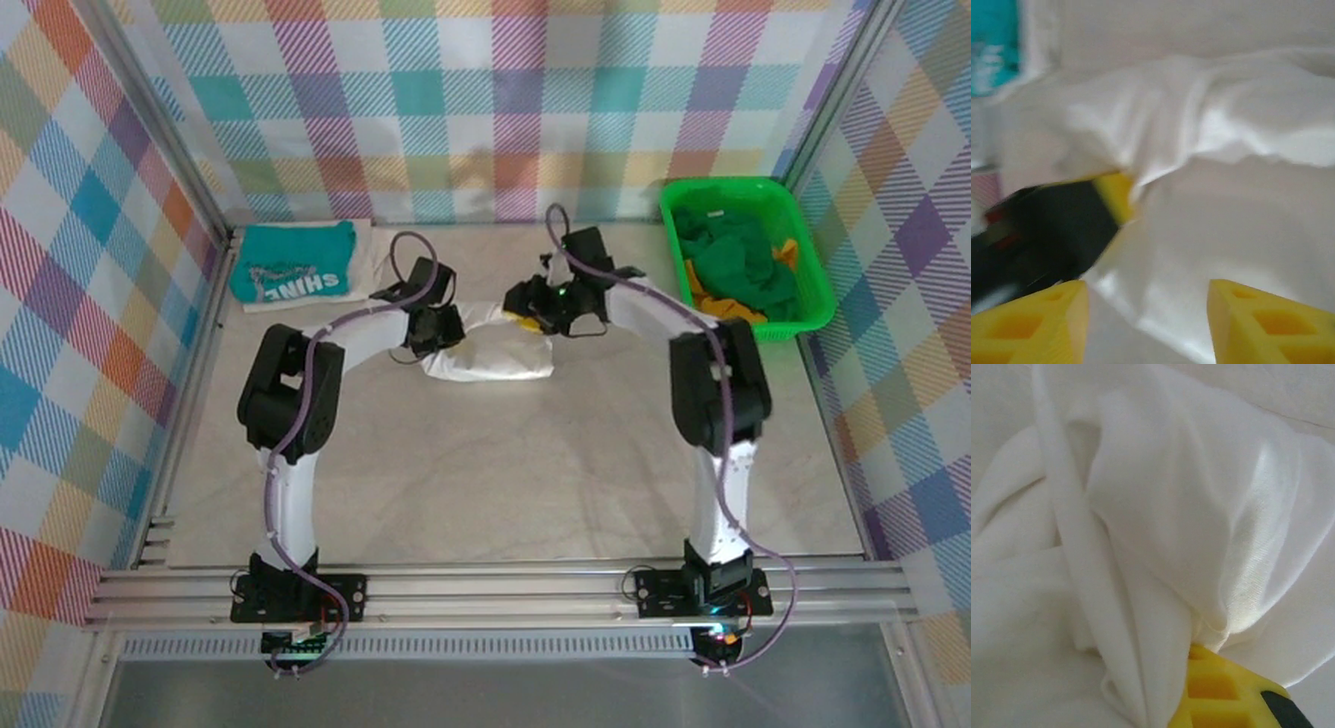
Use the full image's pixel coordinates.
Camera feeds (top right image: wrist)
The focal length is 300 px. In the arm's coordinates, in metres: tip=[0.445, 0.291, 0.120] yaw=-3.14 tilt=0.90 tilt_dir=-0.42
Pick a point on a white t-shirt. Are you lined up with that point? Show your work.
White t-shirt: at (1244, 129)
Spot straight below the gripper: (1289, 230)
Error right in the image ≈ -0.019 m
Error up in the image ≈ 0.054 m
Image right, in the arm's axes = (cos(yaw), sin(yaw)) = (cos(-3.14), sin(-3.14)) = (-1.000, -0.002)
Image up, in the arm's axes = (-sin(yaw), cos(yaw)) = (0.002, -1.000)
Move = error right × image right + error up × image up = -0.019 × (-1.000, -0.002) + 0.054 × (0.002, -1.000) = (0.019, -0.054) m
New position = tip + move = (0.445, 0.291) + (0.019, -0.054) = (0.464, 0.237) m
Distance to move = √(0.019² + (-0.054)²) = 0.057 m
Lined up (within 0.02 m)? 0.057 ≥ 0.02, so no
